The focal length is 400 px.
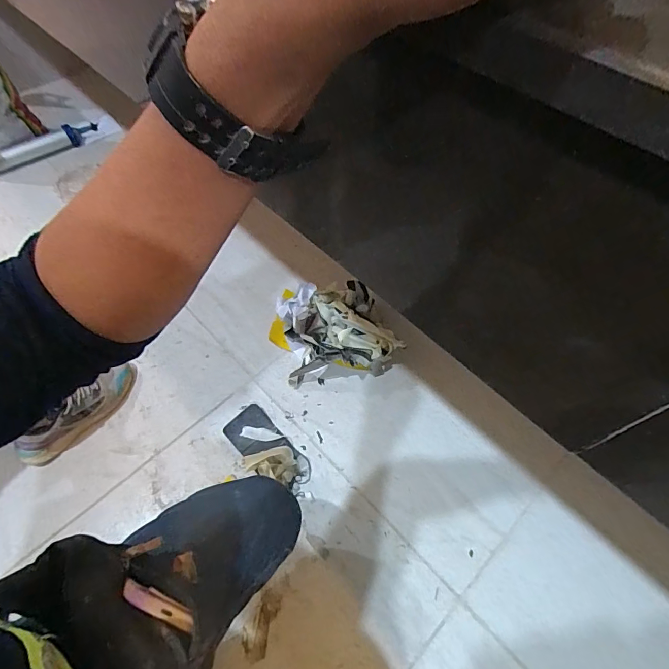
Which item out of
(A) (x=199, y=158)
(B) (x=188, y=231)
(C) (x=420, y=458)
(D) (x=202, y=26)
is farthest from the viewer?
(C) (x=420, y=458)

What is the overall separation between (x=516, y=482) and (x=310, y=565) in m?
0.453

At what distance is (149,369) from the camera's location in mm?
962

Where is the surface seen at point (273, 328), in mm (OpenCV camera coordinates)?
(-150, -16, 989)

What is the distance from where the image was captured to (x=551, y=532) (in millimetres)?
787

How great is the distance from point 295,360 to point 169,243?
0.775 m

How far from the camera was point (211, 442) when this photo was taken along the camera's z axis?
871mm

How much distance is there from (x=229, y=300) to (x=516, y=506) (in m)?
0.825

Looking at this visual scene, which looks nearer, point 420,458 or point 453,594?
point 453,594

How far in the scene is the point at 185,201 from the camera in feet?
0.627

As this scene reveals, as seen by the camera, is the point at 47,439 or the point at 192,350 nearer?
the point at 47,439

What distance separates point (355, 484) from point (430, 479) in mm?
157

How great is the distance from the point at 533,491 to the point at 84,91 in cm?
190.5

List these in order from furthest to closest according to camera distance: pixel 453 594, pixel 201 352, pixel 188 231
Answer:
pixel 201 352, pixel 453 594, pixel 188 231

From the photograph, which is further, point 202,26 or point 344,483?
point 344,483

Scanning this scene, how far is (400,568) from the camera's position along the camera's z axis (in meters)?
0.761

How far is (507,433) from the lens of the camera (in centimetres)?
91.9

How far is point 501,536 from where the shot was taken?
789 millimetres

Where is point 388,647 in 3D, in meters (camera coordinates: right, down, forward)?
(0.093, 0.544, 0.701)

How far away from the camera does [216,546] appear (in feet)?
1.743

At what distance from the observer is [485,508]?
0.814 metres

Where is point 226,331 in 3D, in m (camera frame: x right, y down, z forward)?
(-0.273, -0.008, 1.022)

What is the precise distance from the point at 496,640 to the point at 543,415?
2.211 feet
